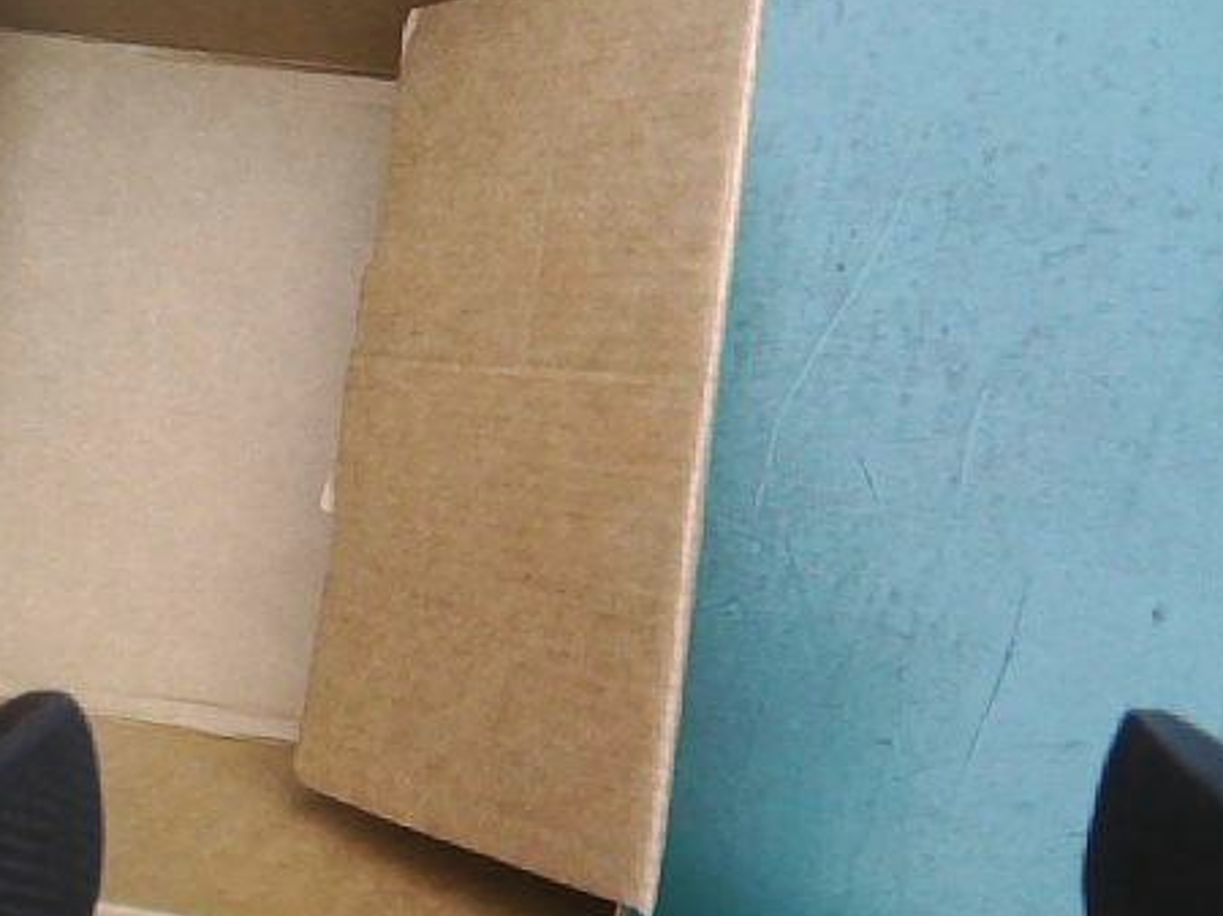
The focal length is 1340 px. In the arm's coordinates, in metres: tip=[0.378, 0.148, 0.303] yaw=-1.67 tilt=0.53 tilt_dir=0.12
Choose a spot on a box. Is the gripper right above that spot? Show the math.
Box: at (142, 463)
Spot straight below the gripper: (660, 734)
Gap right in the picture: about -0.145 m
Gap up in the picture: about 0.060 m
Picture right, in the arm's axes = (cos(yaw), sin(yaw)) = (cos(-1.67), sin(-1.67)) = (-0.099, -0.995)
Picture up, in the arm's axes = (-sin(yaw), cos(yaw)) = (0.995, -0.099)
Move = gap right * picture right + gap up * picture up = -0.145 * (-0.099, -0.995) + 0.060 * (0.995, -0.099) = (0.074, 0.138) m
New position = tip + move = (0.378, 0.148) + (0.074, 0.138) = (0.452, 0.286) m
Length of the move = sqrt(0.074^2 + 0.138^2) = 0.157 m
Lined up (within 0.02 m)? 0.157 >= 0.02, so no
